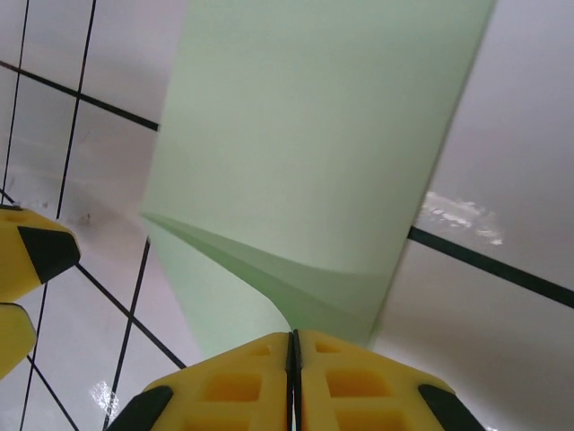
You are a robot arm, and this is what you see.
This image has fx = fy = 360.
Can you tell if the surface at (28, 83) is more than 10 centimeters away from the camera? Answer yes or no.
Yes.
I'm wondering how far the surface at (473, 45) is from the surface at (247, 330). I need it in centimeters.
12.2 centimeters.
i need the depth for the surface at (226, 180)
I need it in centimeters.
14.7 centimeters.
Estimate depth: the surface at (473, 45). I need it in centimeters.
9.6 centimeters.
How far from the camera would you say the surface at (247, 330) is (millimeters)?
140 millimeters.
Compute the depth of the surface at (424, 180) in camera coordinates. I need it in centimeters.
10.4 centimeters.
